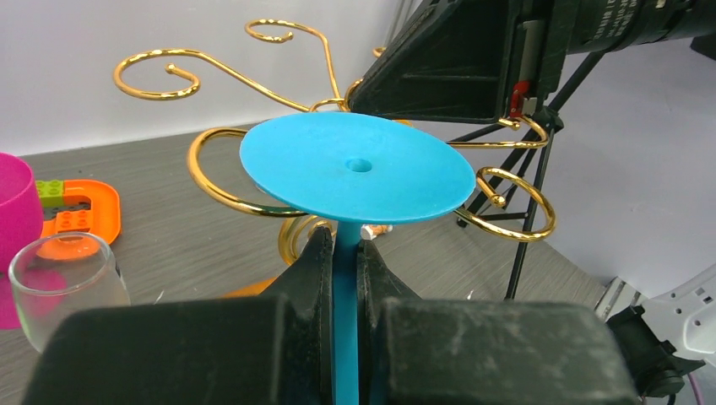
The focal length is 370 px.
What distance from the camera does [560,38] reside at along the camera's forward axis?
6.31 inches

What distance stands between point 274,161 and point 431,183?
0.155 ft

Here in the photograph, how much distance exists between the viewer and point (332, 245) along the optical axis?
12.9 cm

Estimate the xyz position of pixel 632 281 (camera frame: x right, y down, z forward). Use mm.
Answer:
(545, 154, 715)

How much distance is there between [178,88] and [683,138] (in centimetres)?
87.4

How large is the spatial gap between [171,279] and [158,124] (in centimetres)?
35.4

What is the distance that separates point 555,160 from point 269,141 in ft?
2.524

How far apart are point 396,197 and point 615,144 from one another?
0.738 m

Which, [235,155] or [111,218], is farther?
[235,155]

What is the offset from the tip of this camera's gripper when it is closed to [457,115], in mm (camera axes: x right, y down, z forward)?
(57, -67, 49)

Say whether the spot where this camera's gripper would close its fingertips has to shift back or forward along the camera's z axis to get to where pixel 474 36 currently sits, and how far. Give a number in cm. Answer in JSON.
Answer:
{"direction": "forward", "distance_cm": 2.2}

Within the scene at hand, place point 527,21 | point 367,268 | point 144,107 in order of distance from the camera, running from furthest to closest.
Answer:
point 144,107 > point 527,21 > point 367,268

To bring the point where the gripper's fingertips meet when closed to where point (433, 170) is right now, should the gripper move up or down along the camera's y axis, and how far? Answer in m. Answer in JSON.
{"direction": "up", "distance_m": 0.029}

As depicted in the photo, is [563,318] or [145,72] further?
[145,72]

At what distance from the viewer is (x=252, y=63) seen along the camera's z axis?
28.78 inches

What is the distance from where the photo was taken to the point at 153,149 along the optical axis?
2.089 ft

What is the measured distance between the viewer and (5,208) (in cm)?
29.1

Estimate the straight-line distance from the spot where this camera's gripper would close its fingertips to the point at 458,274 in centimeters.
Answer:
50.5

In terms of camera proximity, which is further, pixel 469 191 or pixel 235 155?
pixel 235 155

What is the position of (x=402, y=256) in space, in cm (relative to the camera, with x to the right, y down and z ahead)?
(7.4, 8.9, 60.8)

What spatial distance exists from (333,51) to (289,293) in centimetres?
85.5

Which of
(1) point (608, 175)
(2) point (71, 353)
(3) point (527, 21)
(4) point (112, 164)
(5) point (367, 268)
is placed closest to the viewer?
(2) point (71, 353)

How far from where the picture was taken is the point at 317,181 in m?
0.103

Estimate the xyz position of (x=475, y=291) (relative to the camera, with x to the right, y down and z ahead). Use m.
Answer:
(0.193, 0.144, 0.595)

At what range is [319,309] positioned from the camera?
0.076m

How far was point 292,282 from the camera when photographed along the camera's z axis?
3.71 inches

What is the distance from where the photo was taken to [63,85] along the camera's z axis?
0.542 meters
